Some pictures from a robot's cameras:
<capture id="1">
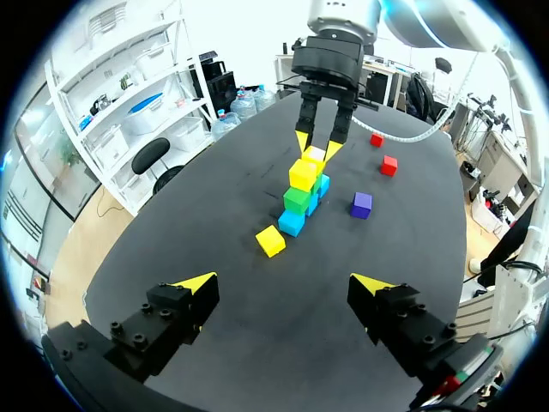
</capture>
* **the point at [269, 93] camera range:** 67.9 inches
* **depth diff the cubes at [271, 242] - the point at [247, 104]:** -52.2 inches
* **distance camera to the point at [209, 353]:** 7.1 inches
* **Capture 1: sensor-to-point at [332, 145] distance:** 9.3 inches
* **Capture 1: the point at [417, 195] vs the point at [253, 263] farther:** the point at [417, 195]
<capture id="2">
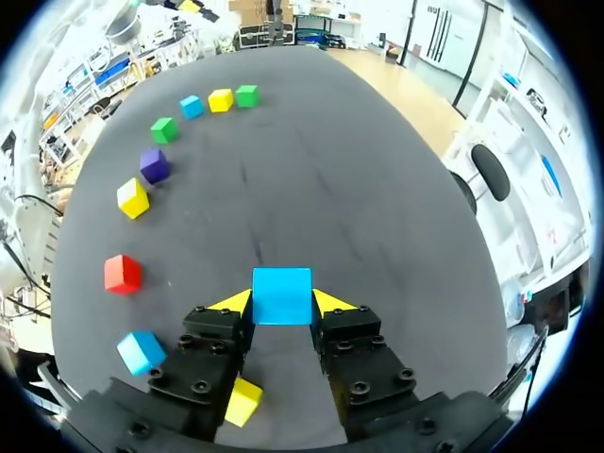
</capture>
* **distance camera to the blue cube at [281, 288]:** 3.9 inches
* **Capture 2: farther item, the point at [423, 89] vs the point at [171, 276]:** the point at [423, 89]
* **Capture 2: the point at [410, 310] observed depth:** 5.8 inches
